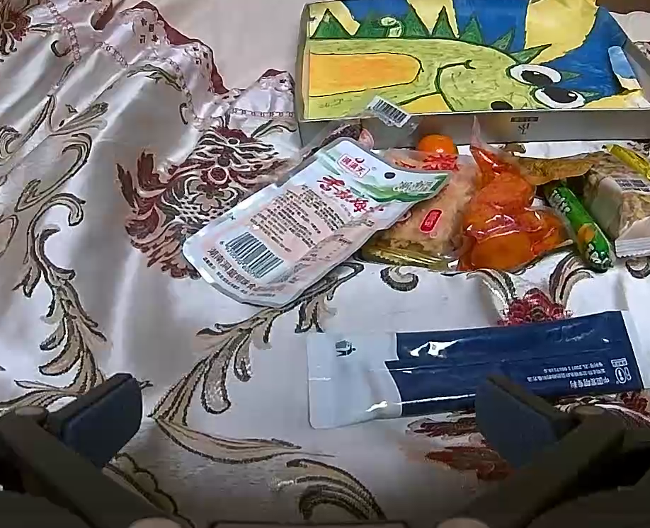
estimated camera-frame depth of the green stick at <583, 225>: 0.282 m
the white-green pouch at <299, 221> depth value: 0.314 m
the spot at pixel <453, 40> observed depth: 0.530 m
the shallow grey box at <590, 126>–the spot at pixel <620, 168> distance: 0.097 m
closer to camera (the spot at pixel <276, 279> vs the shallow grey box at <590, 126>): the spot at pixel <276, 279>
